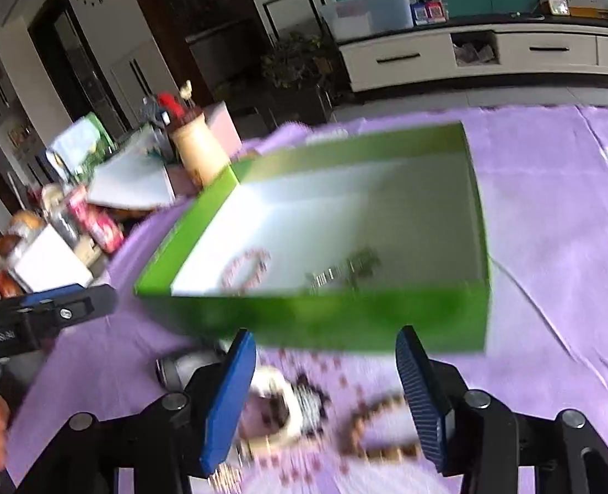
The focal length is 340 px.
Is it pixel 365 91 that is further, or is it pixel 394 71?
pixel 365 91

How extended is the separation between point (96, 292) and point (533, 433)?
0.702 ft

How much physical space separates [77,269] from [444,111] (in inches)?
25.74

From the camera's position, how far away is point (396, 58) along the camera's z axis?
155.5 centimetres

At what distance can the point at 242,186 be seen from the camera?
0.42m

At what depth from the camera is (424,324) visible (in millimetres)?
185

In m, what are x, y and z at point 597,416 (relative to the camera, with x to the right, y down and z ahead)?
(0.176, 0.104, 0.127)

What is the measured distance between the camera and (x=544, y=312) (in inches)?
7.70

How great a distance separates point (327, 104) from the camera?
1.80 m

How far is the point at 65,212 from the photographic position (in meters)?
0.58

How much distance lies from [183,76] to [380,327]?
9.361 ft

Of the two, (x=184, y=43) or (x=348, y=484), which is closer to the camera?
(x=348, y=484)

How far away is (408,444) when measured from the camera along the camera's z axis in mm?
174

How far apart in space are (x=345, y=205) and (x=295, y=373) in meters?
0.20

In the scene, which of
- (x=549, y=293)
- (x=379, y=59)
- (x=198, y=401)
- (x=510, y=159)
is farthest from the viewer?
(x=379, y=59)

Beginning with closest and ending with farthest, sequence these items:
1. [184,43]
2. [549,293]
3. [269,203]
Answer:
[549,293]
[269,203]
[184,43]

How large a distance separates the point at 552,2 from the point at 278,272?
211.9 centimetres

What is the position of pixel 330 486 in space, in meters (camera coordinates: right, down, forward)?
(0.014, 0.147, 0.171)

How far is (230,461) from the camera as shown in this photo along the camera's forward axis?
0.20 meters

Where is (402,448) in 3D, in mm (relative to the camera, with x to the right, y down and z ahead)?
(56, 119, 169)

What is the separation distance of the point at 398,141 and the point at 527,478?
30.9cm

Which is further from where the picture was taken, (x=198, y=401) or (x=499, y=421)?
(x=198, y=401)

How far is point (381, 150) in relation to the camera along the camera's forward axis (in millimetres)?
333
